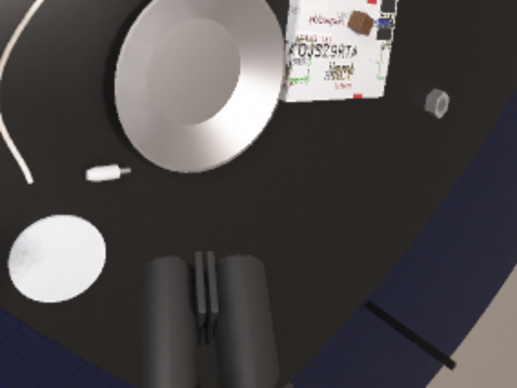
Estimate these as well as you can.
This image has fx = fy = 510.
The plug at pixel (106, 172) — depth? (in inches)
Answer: 15.0 inches
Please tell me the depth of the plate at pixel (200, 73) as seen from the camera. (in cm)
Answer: 40.6 centimeters
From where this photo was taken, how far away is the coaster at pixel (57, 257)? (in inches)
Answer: 15.5 inches
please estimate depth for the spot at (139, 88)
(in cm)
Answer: 37.2 centimeters
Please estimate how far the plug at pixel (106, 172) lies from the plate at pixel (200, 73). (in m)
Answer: 0.112 meters
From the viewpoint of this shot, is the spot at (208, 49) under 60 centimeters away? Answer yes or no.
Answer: yes
